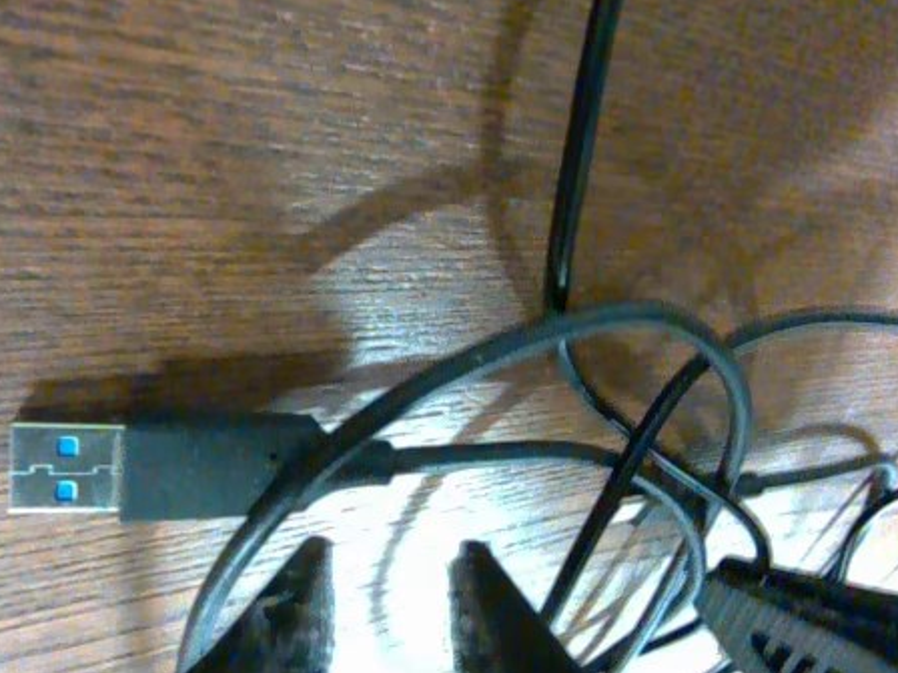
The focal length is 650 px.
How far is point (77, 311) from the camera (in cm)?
7.8
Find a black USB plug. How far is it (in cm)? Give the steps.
Pixel: (161, 469)
Edge pixels: (10, 477), (298, 459)
Span in pixels = √((298 - 10)² + (477 - 459)²) = 289 px
True span ≈ 3.7 cm
Distance = focal length · true span / span in pixels = 650 · 3.7 / 289 = 8.3 cm
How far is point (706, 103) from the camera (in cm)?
10.1
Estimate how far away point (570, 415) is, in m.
0.128
